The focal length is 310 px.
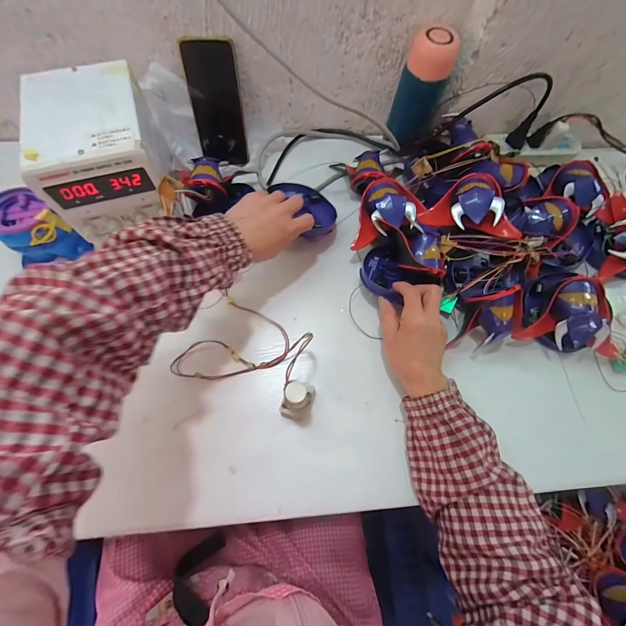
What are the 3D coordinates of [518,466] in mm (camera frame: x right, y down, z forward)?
(335, 250, 500)

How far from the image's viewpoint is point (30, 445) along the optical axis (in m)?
0.161

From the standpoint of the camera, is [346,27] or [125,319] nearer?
[125,319]

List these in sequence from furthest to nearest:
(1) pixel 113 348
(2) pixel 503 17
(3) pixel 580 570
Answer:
(3) pixel 580 570 > (2) pixel 503 17 > (1) pixel 113 348

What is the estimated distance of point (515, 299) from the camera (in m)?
0.379

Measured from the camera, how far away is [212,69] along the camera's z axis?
22.01 inches

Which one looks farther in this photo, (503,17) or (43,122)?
(503,17)

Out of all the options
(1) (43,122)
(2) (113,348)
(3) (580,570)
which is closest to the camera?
(2) (113,348)

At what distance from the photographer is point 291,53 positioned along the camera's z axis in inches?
17.53

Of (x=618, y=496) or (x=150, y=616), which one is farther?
(x=618, y=496)

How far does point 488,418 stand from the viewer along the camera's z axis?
0.526 meters

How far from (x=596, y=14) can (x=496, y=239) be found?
311 millimetres

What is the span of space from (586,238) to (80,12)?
2.494 ft

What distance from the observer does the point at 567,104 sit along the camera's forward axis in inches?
19.67

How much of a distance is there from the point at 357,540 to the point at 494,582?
0.288 m

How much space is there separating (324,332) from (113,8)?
496 mm

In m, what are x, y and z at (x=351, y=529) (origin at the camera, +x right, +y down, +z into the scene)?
(0.066, 0.365, 0.517)

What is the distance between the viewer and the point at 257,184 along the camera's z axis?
0.507 meters

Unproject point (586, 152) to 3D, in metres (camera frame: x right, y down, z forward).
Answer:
(0.484, -0.284, 0.542)

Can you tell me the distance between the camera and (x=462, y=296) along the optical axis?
0.423 m

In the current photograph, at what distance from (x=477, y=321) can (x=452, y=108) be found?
1.191ft

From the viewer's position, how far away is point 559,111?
1.663 ft

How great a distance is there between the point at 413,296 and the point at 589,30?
43.8cm
